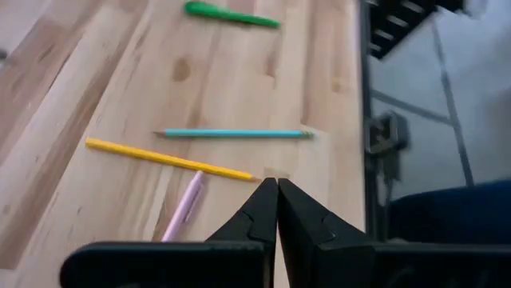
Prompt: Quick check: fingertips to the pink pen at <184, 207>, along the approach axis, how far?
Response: Roughly 11.5 centimetres

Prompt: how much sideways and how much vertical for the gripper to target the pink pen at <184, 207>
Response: 8.0 centimetres to the left, 8.4 centimetres down

